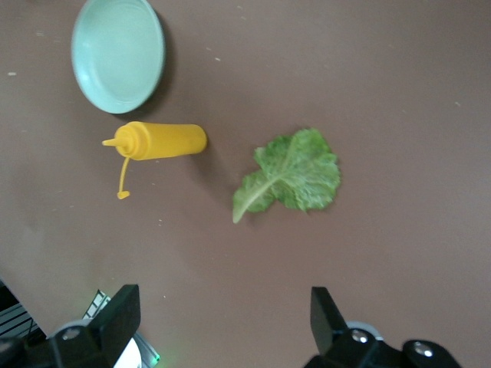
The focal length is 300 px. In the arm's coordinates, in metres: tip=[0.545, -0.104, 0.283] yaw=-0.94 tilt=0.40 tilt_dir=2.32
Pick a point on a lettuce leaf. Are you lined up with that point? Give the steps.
Lettuce leaf: at (290, 179)
Going straight down, the gripper lands at: (313, 200)
Offset right in the picture ≈ -0.033 m
Offset up in the picture ≈ 0.028 m
Picture right, in the arm's axes = (cos(yaw), sin(yaw)) = (cos(-0.94), sin(-0.94)) = (0.590, -0.808)
Picture up, in the arm's axes = (-sin(yaw), cos(yaw)) = (0.808, 0.590)
Move = offset right × picture right + offset up × picture up = -0.033 × (0.590, -0.808) + 0.028 × (0.808, 0.590) = (0.003, 0.043) m
Goal = tip + move = (0.545, -0.104) + (0.003, 0.043) = (0.548, -0.061) m
Length of the move = √(0.003² + 0.043²) = 0.043 m
Lined up (within 0.02 m)? 0.043 ≥ 0.02, so no
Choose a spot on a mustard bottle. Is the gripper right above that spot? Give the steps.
Mustard bottle: at (158, 142)
Going straight down, the gripper lands at: (313, 200)
Offset right in the picture ≈ -0.183 m
Offset up in the picture ≈ 0.080 m
Picture right, in the arm's axes = (cos(yaw), sin(yaw)) = (cos(-0.94), sin(-0.94)) = (0.590, -0.808)
Picture up, in the arm's axes = (-sin(yaw), cos(yaw)) = (0.808, 0.590)
Move = offset right × picture right + offset up × picture up = -0.183 × (0.590, -0.808) + 0.080 × (0.808, 0.590) = (-0.043, 0.195) m
Goal = tip + move = (0.545, -0.104) + (-0.043, 0.195) = (0.502, 0.091) m
Length of the move = √((-0.043)² + 0.195²) = 0.200 m
Lined up (within 0.02 m)? 0.200 ≥ 0.02, so no
